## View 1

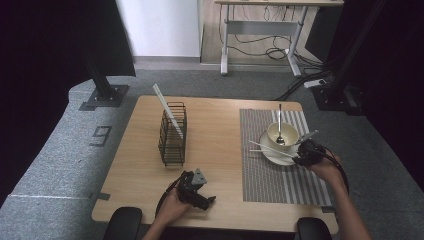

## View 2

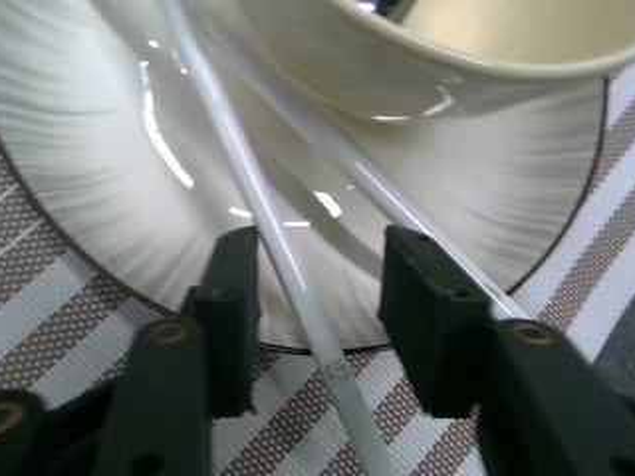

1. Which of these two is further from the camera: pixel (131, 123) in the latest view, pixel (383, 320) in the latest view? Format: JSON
{"result": "pixel (131, 123) in the latest view"}
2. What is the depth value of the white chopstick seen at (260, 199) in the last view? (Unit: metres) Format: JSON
{"result_m": 0.101}
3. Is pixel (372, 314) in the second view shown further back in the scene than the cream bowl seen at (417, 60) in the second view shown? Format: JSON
{"result": true}
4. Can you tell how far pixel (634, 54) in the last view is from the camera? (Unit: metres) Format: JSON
{"result_m": 0.087}
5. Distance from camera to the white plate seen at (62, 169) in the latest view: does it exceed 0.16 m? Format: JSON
{"result": false}
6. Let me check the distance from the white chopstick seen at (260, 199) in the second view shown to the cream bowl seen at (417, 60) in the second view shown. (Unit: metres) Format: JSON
{"result_m": 0.045}
